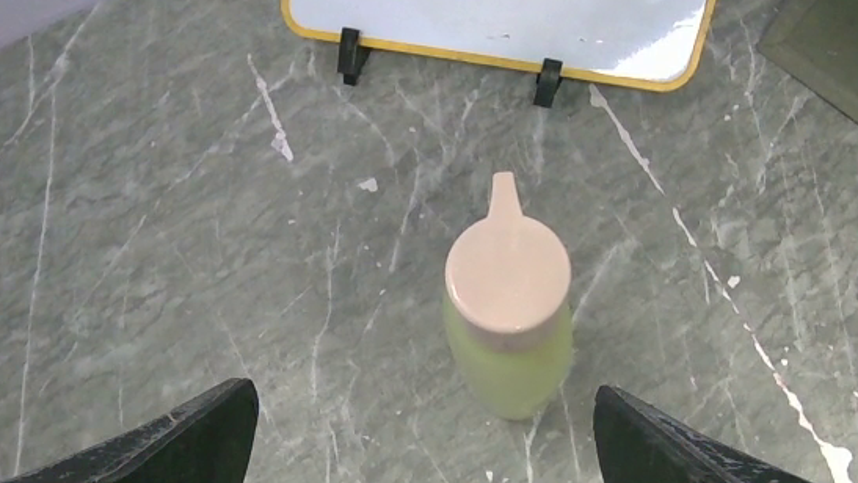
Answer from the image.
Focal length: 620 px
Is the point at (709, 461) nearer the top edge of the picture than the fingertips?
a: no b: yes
a: no
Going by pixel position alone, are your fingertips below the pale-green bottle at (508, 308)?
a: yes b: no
a: yes
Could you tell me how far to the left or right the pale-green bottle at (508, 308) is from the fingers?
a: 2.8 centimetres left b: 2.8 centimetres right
b: 2.8 centimetres right
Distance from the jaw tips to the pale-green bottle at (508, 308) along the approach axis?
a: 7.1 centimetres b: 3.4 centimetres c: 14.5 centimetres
a: 7.1 centimetres
